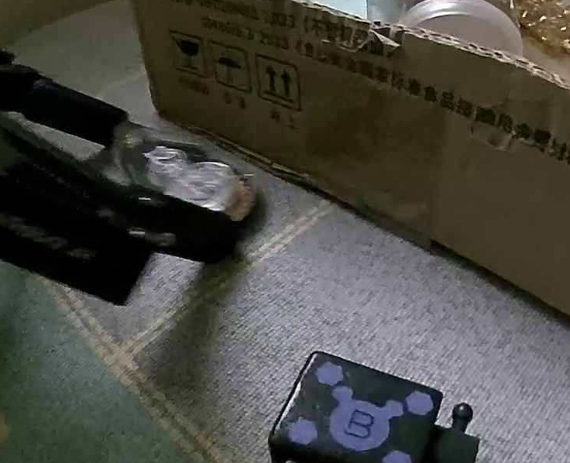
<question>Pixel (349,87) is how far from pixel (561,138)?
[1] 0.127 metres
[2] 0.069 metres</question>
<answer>[2] 0.069 metres</answer>
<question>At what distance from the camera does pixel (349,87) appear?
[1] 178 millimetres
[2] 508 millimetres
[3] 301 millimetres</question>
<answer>[1] 178 millimetres</answer>
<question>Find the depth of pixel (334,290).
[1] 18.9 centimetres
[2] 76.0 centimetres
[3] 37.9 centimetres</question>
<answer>[1] 18.9 centimetres</answer>
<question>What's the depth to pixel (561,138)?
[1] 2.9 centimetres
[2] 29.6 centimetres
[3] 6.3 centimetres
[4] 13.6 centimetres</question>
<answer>[4] 13.6 centimetres</answer>
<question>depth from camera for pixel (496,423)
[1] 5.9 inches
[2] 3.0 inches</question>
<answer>[1] 5.9 inches</answer>
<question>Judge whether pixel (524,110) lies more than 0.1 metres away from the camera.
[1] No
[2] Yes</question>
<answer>[2] Yes</answer>
